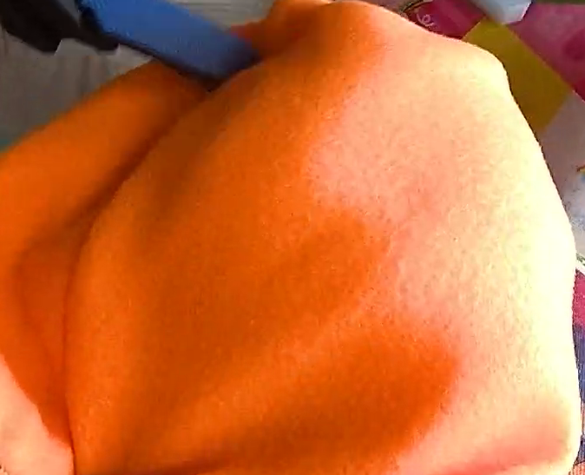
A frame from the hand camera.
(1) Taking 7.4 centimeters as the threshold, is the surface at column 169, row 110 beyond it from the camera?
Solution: Yes.
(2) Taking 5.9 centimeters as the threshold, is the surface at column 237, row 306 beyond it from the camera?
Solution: Yes.
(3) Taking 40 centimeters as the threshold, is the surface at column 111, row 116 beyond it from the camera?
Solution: No.
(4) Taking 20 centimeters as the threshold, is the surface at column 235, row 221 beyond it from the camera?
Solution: No.
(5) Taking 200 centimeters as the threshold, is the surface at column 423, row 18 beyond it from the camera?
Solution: No.
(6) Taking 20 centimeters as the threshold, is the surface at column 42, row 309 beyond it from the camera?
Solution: No.
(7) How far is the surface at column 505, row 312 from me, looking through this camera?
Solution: The surface at column 505, row 312 sits about 12.0 centimeters away.
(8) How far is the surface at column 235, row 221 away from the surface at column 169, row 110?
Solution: About 5.7 centimeters.
